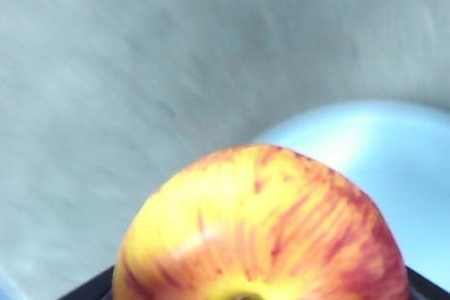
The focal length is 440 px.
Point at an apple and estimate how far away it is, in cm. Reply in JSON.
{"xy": [260, 266], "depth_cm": 9.9}
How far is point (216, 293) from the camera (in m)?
0.099
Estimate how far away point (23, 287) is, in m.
0.288
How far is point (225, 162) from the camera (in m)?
0.108
